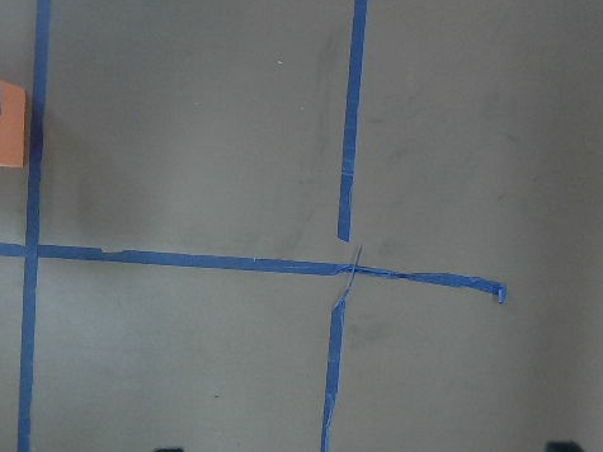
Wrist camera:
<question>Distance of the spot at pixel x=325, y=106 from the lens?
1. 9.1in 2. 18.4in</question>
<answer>2</answer>
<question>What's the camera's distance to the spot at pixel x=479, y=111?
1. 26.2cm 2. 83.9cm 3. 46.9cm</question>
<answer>3</answer>
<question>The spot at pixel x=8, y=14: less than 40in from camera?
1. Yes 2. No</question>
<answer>1</answer>
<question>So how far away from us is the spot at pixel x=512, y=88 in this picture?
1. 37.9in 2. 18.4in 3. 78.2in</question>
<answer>2</answer>
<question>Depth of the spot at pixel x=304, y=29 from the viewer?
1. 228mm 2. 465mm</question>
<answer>2</answer>
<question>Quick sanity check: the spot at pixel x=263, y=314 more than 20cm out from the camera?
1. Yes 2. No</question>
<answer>1</answer>
